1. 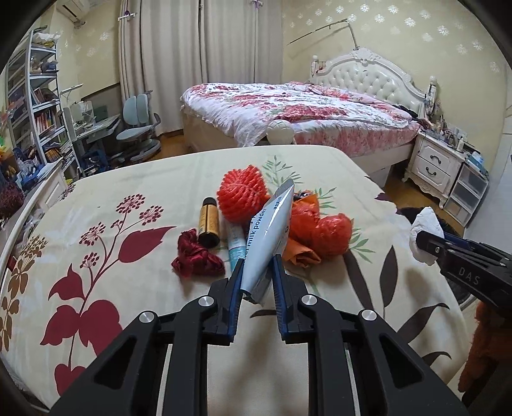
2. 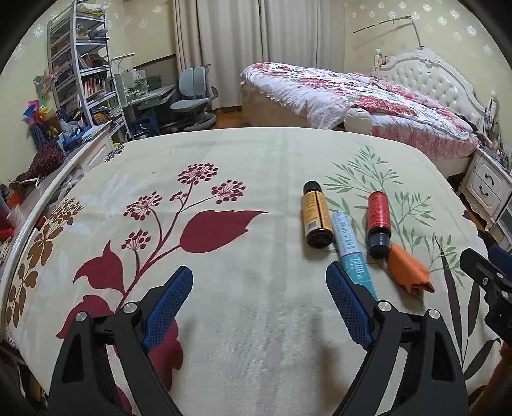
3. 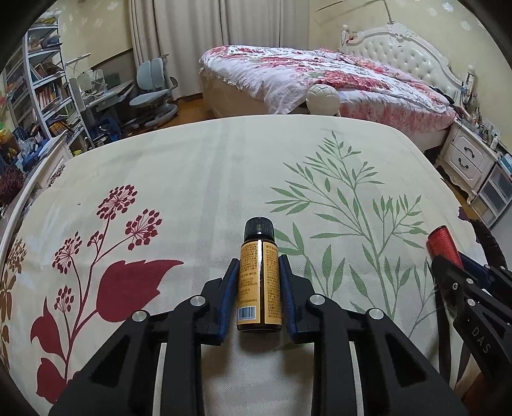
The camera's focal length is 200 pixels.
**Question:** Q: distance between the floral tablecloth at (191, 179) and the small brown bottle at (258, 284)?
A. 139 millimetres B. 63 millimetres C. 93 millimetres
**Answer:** A.

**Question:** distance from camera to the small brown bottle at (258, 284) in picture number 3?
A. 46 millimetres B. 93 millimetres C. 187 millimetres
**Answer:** B.

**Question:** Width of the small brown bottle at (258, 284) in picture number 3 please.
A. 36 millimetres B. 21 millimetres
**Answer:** B.

